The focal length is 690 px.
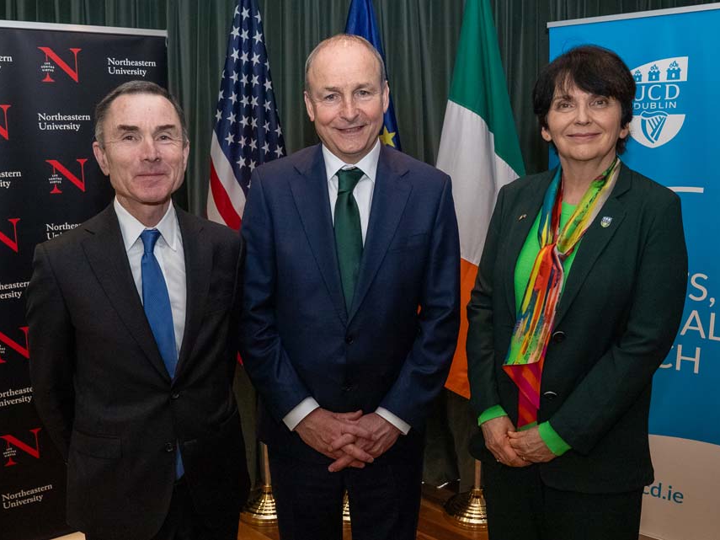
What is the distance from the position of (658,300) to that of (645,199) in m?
0.24

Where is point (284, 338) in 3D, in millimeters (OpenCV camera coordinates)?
(-206, 185, 1874)

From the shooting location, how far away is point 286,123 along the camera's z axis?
3.64m

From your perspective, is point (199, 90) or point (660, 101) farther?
point (199, 90)

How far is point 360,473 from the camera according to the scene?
1875mm

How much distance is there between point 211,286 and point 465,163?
5.73ft

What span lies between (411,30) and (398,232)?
221 cm

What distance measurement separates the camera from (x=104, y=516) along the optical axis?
5.30 feet

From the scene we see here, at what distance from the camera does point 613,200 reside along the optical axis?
1.69 meters

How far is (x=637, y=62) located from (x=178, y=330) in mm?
2280

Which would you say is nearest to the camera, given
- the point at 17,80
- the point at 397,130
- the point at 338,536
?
the point at 338,536

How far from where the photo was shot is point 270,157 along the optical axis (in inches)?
127

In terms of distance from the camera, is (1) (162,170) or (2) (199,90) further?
(2) (199,90)

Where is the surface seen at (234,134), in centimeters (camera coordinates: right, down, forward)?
(-58, -62, 317)

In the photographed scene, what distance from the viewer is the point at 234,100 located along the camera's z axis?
10.4ft

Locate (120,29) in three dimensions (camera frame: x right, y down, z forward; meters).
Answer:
(-0.99, -1.00, 2.87)

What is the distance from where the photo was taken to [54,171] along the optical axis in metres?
2.81

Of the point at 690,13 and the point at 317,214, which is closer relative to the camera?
the point at 317,214

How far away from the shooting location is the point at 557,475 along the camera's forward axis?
171 cm

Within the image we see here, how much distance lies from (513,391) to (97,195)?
1977mm

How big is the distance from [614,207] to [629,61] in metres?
1.55

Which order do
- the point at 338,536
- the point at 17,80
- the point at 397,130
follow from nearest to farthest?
1. the point at 338,536
2. the point at 17,80
3. the point at 397,130

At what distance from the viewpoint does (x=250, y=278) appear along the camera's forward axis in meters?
1.84
